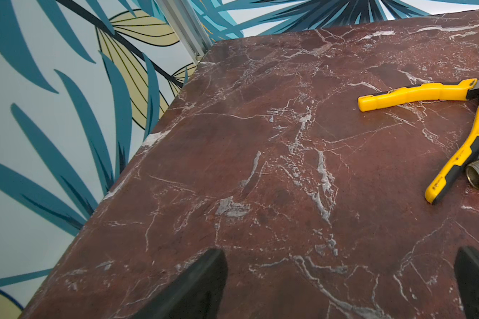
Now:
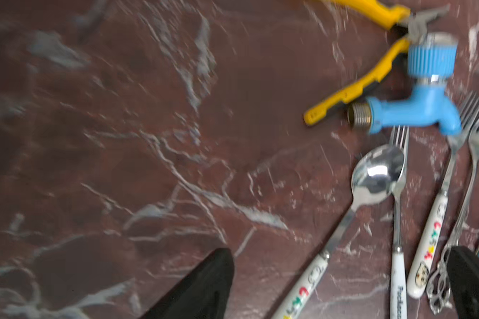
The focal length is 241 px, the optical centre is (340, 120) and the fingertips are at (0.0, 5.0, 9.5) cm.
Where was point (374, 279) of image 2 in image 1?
out of view
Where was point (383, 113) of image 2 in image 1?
out of view
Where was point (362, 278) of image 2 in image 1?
out of view
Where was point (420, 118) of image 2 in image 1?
out of view
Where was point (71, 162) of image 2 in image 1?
[240, 299]
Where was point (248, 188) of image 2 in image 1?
[399, 293]
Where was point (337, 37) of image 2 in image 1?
[424, 124]
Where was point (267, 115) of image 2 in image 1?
[390, 207]
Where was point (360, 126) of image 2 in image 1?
out of view
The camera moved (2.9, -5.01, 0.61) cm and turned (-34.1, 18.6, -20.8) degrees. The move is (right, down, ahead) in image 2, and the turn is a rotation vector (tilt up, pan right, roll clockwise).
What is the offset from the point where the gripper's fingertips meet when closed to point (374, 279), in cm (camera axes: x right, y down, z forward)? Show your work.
In image 1: out of view, so can't triangulate
Depth by eye ≈ 20.1 cm
Right of the camera ≈ 2.8 cm
Down from the camera ≈ 12.5 cm
Offset = (right, down, depth) − fingertips = (2.8, 12.5, 20.1) − (0.0, 5.0, 9.5) = (2.8, 7.5, 10.6) cm
Between the fingers? no
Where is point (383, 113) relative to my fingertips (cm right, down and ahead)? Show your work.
In image 1: out of view, so can't triangulate
Depth by eye ≈ 19.4 cm
Right of the camera = (x − centre x) × depth ÷ focal length = (383 − 340) × 19.4 ÷ 241 = 3.5 cm
Down from the camera = (y − centre y) × depth ÷ focal length = (113 − 120) × 19.4 ÷ 241 = -0.6 cm
Offset = (right, down, depth) − fingertips = (3.5, -0.6, 19.4) − (0.0, 5.0, 9.5) = (3.5, -5.6, 9.9) cm
Between the fingers? no
